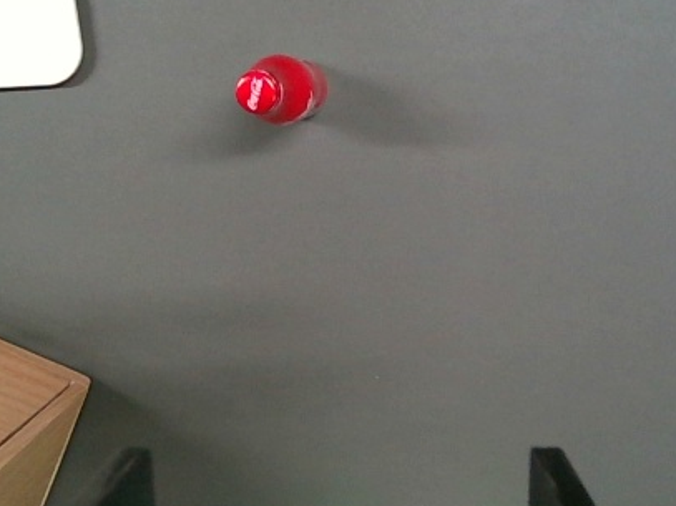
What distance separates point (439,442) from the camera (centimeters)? 67.3 cm
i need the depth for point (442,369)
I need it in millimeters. 652 mm
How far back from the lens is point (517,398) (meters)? 0.656 m
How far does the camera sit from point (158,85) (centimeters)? 59.9 cm
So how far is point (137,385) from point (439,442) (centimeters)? 32.1 cm
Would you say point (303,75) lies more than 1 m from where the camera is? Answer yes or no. no
